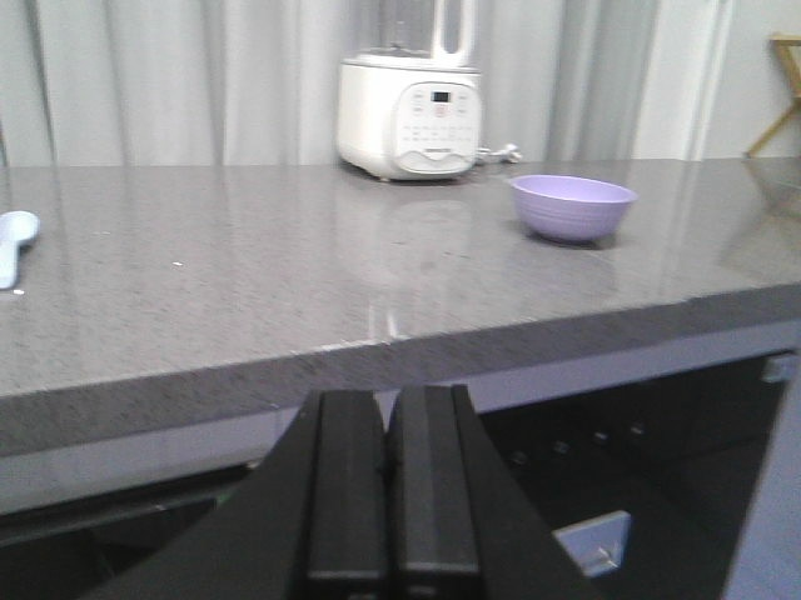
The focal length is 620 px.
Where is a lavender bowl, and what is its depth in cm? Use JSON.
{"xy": [568, 209], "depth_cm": 64.8}
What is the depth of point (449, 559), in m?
0.07
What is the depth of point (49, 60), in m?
0.84
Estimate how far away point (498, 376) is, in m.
0.51
